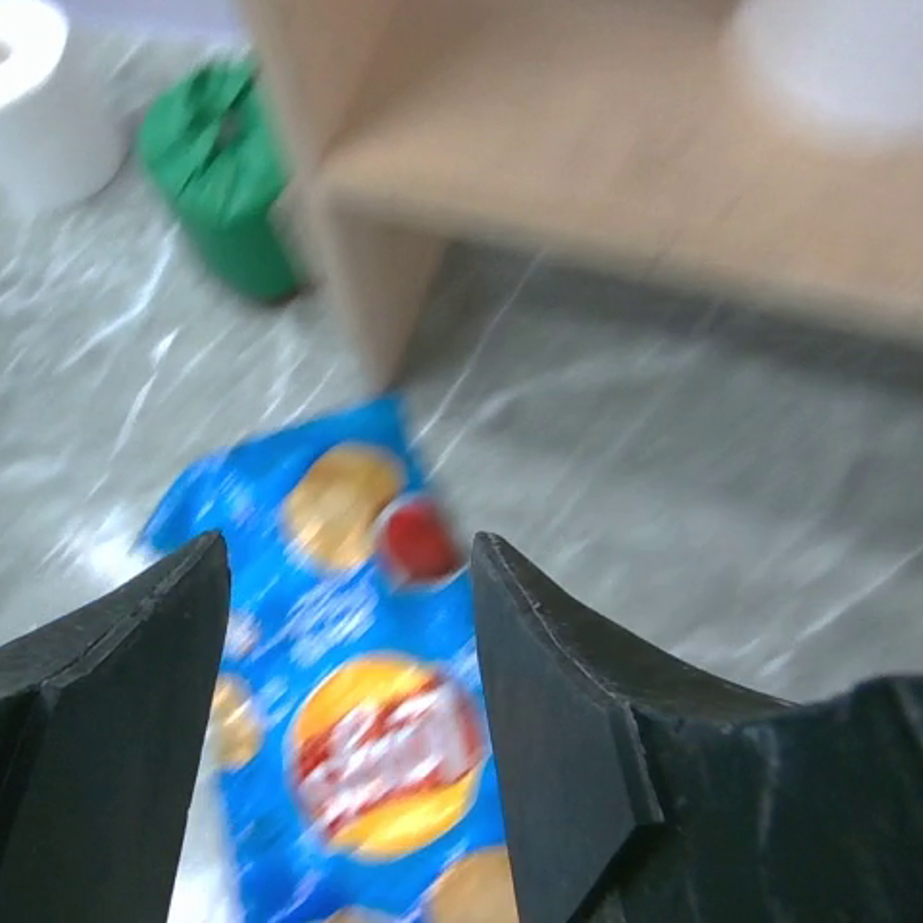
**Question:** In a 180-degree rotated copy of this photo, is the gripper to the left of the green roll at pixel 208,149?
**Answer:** yes

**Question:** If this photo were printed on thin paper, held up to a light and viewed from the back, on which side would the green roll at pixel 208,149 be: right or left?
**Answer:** right

